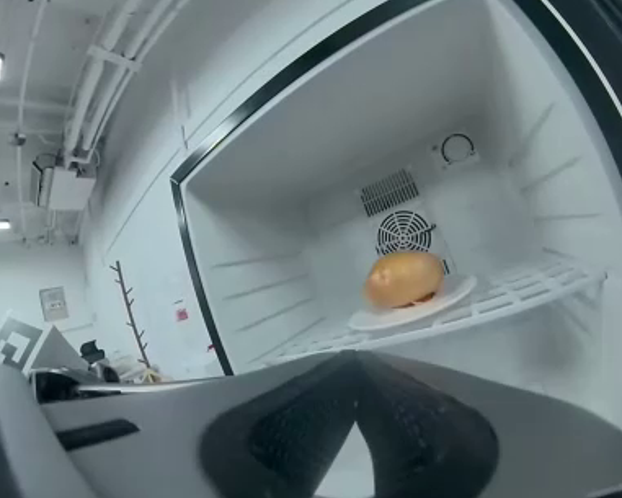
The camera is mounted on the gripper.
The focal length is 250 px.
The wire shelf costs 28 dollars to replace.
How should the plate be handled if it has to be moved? Keep it level so that whatever is on it doesn't slide off.
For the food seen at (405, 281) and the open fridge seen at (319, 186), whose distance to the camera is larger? the open fridge
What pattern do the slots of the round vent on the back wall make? Concentric rings
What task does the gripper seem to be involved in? It seems to be putting an item into a fridge or taking one out.
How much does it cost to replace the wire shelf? 28 dollars
